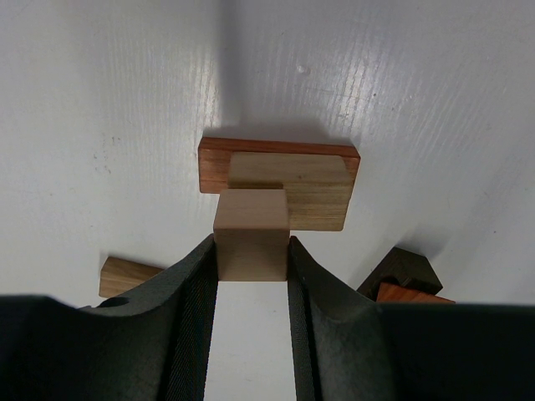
Vertical direction in the photo, the pale cube at (252, 242) to the wood block tower at (280, 154): up.
On the horizontal axis of the image, the wood block tower at (280, 154) is positioned relative to the gripper on the right.
